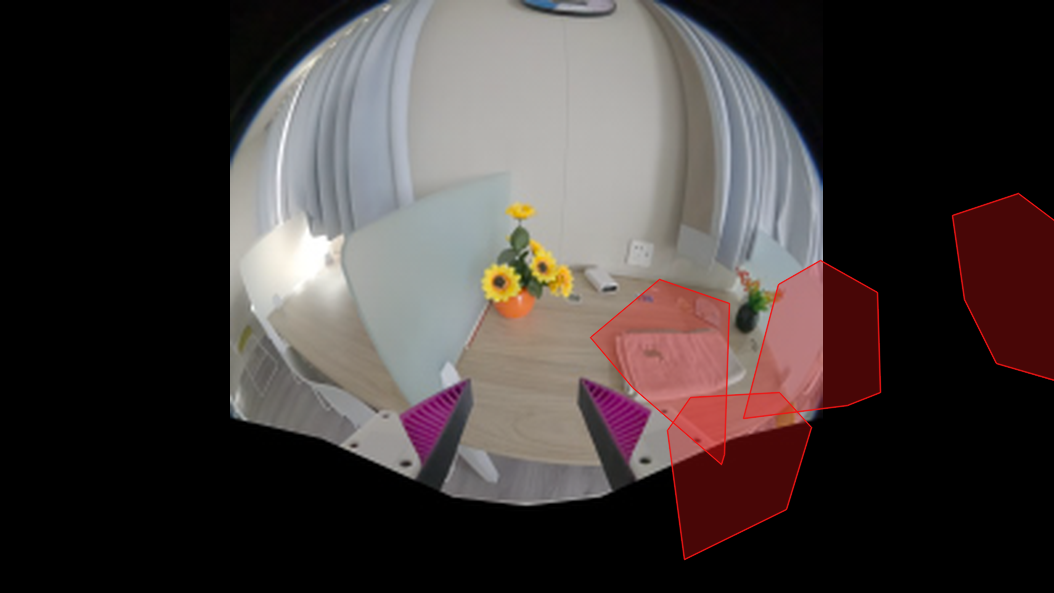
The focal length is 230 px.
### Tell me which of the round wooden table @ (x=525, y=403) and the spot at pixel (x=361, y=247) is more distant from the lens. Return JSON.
{"result": "round wooden table @ (x=525, y=403)"}

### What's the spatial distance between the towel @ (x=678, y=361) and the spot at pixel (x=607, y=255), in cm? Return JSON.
{"result_cm": 43.2}

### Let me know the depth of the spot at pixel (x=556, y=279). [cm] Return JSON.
{"result_cm": 48.6}

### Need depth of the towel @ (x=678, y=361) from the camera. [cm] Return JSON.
{"result_cm": 42.9}

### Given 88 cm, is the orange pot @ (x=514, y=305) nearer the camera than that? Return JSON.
{"result": true}

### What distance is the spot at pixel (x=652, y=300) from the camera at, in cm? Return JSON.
{"result_cm": 65.5}

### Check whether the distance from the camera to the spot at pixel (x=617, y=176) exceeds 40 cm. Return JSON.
{"result": true}

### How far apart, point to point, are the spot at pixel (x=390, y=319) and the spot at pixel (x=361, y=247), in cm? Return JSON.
{"result_cm": 9.6}

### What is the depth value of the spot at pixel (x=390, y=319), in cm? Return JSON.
{"result_cm": 23.8}

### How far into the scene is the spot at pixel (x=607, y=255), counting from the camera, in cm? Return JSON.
{"result_cm": 74.5}

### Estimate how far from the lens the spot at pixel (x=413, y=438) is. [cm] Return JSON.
{"result_cm": 8.0}

